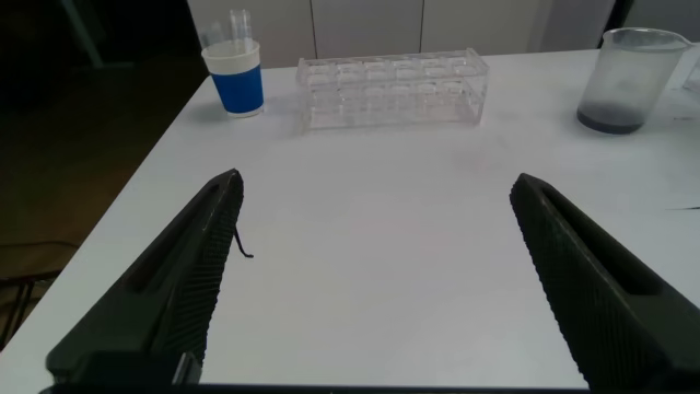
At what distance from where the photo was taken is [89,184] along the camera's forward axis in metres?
1.710

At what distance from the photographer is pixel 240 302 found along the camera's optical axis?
28.4 cm

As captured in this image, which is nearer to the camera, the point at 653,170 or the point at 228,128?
the point at 653,170

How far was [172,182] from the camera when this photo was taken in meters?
0.409

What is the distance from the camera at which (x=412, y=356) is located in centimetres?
24.4

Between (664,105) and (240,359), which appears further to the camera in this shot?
(664,105)

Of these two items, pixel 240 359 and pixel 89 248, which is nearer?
pixel 240 359

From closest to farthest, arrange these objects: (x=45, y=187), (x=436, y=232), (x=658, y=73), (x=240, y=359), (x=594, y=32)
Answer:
(x=240, y=359)
(x=436, y=232)
(x=658, y=73)
(x=594, y=32)
(x=45, y=187)

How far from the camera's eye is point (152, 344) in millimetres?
62

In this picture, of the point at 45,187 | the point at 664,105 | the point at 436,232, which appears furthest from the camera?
the point at 45,187

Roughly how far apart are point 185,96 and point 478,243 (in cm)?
247.3

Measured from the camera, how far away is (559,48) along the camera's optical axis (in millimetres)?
1240

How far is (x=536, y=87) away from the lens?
1.774 ft

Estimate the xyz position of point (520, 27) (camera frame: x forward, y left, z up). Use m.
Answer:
(1.064, -0.535, 0.509)

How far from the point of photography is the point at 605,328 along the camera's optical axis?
0.075m

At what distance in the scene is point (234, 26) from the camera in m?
0.478

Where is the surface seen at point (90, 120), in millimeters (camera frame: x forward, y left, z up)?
(2191, 1587, 468)

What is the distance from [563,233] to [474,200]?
0.911 ft

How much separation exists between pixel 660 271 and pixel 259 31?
1.275 metres

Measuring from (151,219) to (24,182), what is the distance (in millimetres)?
1981

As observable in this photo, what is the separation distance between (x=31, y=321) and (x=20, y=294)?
1.072m

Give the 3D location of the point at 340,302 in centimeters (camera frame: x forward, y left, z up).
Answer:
(27.9, 0.2, -8.4)

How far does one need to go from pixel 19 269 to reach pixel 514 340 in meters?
1.747
